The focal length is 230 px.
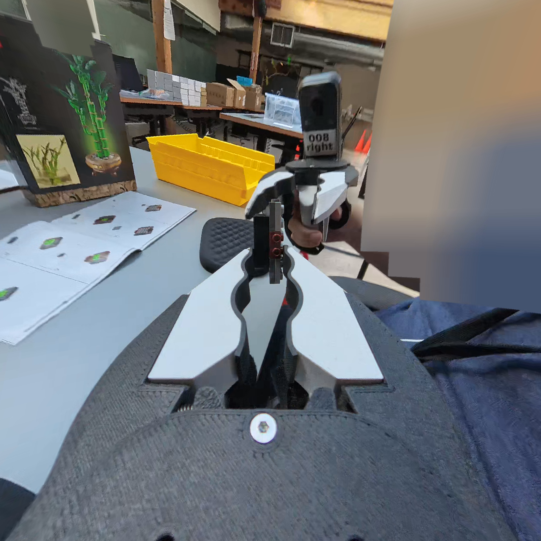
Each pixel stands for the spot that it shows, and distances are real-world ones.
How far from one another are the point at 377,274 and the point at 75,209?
1873mm

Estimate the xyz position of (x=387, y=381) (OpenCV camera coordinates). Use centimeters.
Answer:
(3.3, 3.1, 6.3)

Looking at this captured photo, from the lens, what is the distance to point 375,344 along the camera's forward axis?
0.241ft

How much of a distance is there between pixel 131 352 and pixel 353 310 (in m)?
0.078

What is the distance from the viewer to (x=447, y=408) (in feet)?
0.187

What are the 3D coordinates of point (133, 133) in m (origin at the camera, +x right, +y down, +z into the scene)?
(-2.272, -2.272, 3.770)

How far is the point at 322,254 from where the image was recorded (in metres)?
1.967

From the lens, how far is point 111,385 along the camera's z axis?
62mm

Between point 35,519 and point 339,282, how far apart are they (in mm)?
508

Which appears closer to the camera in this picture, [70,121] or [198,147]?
[70,121]

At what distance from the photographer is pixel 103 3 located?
12.224 ft

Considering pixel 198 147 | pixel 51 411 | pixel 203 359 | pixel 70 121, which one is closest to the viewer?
pixel 203 359

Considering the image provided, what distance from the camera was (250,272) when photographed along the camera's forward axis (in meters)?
0.125

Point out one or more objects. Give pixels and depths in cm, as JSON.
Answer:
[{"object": "open instruction booklet", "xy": [88, 243], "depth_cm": 36.1}, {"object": "grey table", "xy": [88, 337], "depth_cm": 25.0}, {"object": "yellow bin", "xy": [211, 167], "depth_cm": 56.0}]

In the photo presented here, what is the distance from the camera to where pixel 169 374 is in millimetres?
65

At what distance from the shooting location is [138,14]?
13.724 ft

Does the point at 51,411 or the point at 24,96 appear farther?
the point at 24,96

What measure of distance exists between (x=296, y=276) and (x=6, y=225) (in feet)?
1.705
